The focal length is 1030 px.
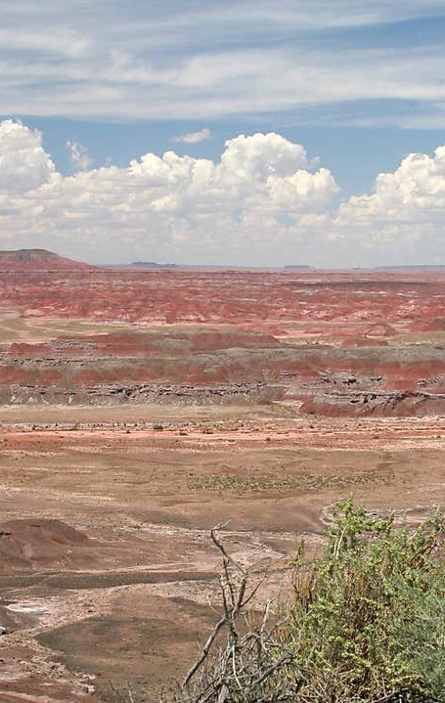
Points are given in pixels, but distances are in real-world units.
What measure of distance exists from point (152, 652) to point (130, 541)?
12.2 metres

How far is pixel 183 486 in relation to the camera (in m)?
44.2

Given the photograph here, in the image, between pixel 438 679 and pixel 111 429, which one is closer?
pixel 438 679

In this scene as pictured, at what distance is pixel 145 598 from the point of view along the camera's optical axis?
26.8 meters

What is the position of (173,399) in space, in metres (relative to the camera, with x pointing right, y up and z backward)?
(-3.56, -3.52, -74.45)

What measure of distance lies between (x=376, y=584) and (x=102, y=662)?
12.9 meters

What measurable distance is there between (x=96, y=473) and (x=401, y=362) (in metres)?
38.2

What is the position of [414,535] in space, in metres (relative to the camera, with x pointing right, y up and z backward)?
(2.06, -1.98, -10.97)

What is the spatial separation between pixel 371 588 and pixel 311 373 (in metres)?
69.3

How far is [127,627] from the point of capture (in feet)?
79.4

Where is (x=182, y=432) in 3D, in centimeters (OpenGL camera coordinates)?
(-239, -486, -6083)

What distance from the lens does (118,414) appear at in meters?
69.6

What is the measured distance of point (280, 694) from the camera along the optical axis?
900cm

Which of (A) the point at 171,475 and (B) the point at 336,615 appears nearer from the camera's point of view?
(B) the point at 336,615

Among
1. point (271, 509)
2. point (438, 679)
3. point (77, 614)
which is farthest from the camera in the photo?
point (271, 509)

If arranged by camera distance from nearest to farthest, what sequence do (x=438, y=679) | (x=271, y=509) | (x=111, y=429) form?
(x=438, y=679) < (x=271, y=509) < (x=111, y=429)

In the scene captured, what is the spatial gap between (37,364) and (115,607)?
181 ft

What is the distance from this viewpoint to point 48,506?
40.0 meters

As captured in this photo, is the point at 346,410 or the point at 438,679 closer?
the point at 438,679

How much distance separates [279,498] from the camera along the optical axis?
136ft

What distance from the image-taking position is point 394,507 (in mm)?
38523

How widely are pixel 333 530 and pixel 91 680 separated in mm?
11333

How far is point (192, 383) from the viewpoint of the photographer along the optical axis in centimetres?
7776
